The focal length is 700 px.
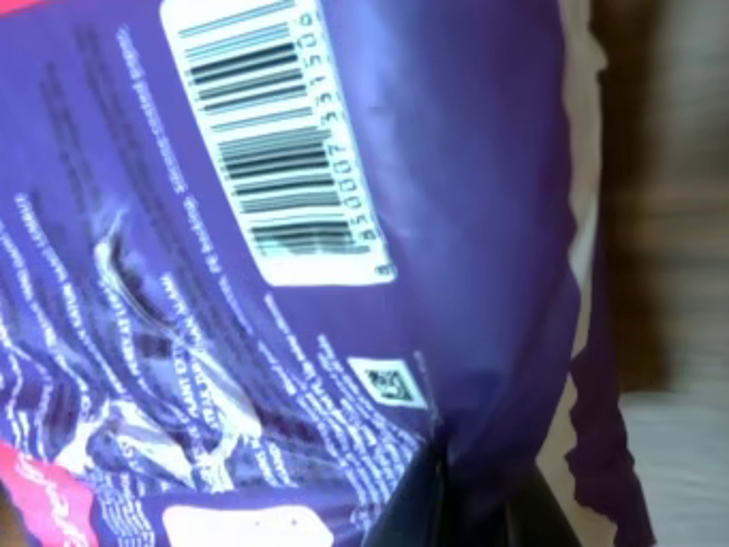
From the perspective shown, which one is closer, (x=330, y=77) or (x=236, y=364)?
(x=330, y=77)

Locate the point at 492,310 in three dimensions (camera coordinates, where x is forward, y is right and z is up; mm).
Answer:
(92, 17, -5)

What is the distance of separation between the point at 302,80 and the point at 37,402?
0.095m

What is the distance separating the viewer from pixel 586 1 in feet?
0.331

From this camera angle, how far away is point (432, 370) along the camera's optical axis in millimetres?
96

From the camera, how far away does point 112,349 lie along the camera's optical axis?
0.137 m

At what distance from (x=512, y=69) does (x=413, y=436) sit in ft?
0.176

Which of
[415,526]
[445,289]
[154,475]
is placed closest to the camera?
[415,526]

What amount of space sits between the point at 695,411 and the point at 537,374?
0.180 feet

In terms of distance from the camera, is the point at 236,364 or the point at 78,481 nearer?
the point at 236,364

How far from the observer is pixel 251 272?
10.8cm

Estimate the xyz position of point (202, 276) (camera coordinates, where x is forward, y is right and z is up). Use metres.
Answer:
(0.115, -0.025, 0.000)

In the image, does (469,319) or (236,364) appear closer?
(469,319)

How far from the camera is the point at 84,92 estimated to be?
4.47 inches

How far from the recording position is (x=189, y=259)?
11.5 cm

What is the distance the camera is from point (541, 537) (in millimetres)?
67

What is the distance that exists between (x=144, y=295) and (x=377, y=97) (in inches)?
2.38

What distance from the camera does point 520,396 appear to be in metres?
0.091

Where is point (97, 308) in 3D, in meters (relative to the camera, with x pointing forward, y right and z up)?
(0.134, -0.047, -0.006)

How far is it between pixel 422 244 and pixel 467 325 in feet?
0.041

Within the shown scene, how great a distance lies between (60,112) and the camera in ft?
0.388

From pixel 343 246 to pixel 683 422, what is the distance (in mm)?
80

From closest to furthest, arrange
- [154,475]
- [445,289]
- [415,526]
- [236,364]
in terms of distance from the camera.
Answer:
[415,526] → [445,289] → [236,364] → [154,475]
